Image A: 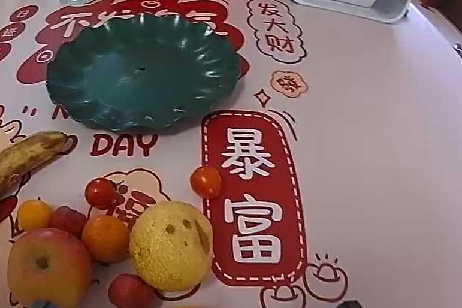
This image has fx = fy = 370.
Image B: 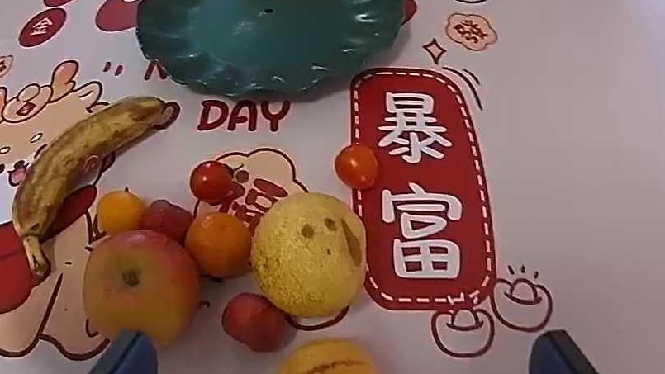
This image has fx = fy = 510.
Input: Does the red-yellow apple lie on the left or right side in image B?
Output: Left.
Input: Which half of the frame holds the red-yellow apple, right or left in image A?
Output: Left.
